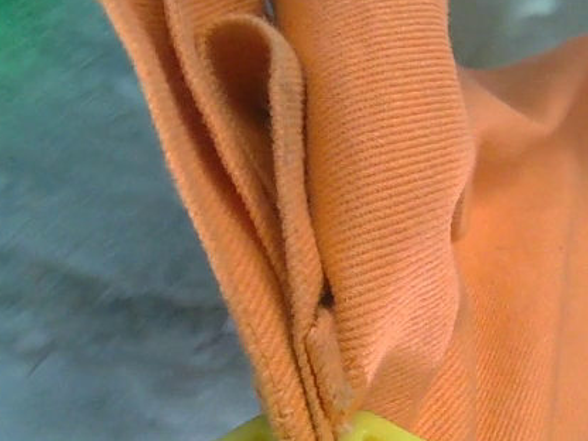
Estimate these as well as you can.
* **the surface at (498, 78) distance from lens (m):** 0.223
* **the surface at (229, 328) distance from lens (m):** 0.383
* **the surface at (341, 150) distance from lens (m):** 0.083
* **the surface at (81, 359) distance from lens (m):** 0.335
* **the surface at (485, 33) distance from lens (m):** 0.366
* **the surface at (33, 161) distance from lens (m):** 0.354
